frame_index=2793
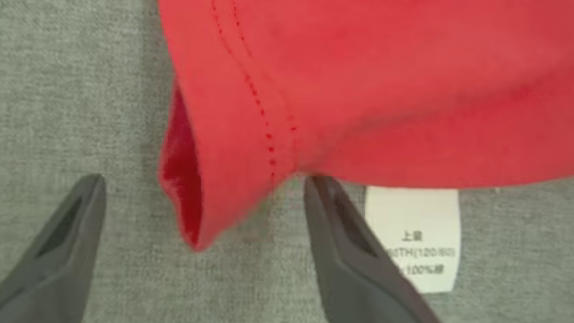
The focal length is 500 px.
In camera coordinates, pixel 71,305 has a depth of 7.8 cm.
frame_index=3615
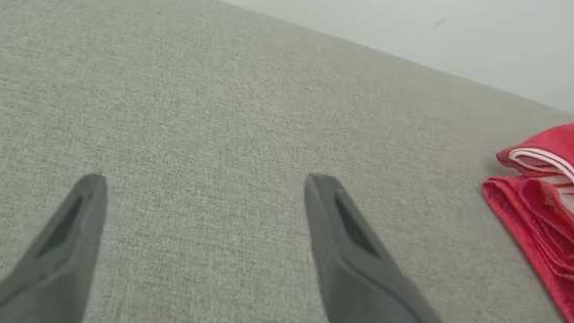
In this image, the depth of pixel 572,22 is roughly 66.3 cm.
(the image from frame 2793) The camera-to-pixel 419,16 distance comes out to 13.0 cm.
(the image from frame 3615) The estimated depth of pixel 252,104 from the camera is 28.2 cm.
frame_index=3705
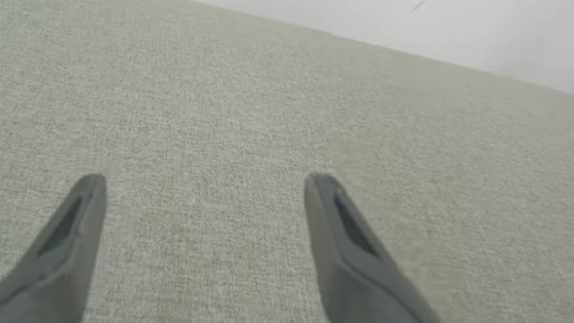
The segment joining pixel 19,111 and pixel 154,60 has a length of 9.1 cm.
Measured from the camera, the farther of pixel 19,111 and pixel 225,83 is pixel 225,83.
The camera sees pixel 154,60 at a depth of 27.8 cm.
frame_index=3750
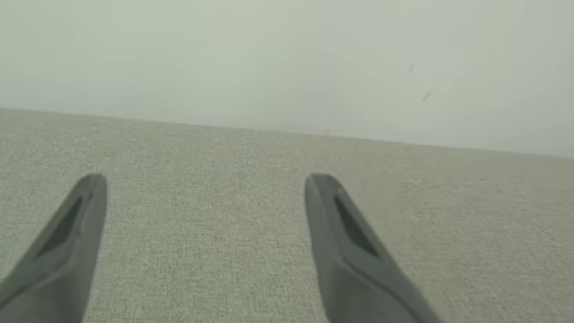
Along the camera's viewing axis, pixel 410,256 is 32.7 cm out.
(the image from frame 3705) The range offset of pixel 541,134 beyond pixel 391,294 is 31.5 cm.
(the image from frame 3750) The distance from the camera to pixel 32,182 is 31.7 cm.
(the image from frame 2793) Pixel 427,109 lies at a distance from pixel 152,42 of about 6.6 cm.
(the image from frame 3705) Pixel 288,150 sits 25.4 cm from the camera.
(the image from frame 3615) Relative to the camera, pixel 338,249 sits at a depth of 8.1 cm.
